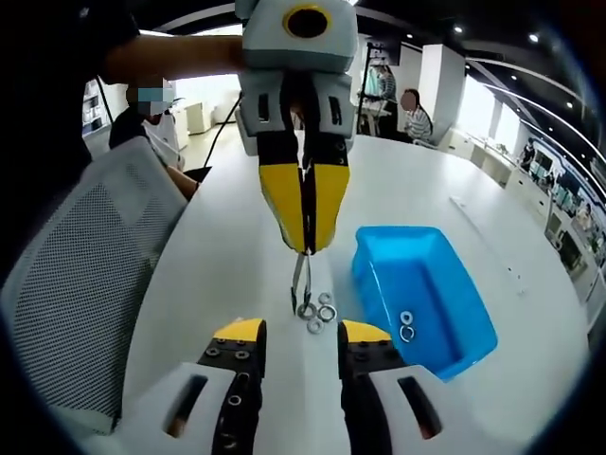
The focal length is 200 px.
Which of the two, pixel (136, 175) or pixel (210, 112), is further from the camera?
Pixel (210, 112) lies farther out.

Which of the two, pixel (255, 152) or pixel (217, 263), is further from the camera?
Pixel (217, 263) lies farther out.

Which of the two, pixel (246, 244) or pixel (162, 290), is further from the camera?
Pixel (246, 244) lies farther out.

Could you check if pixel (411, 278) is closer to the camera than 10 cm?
No

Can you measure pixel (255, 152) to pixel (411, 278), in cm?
~22.2 cm

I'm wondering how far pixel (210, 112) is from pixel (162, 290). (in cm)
Around 460.5 cm, point to point.

